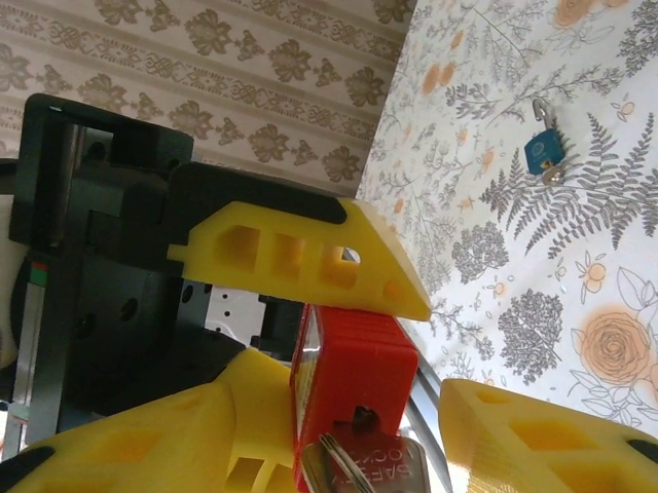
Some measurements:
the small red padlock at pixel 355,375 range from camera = 82 millimeters
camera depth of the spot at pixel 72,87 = 618 millimeters
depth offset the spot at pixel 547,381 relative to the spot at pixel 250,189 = 162 millimeters
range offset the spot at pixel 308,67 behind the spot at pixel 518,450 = 618 millimeters
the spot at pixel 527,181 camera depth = 305 millimeters
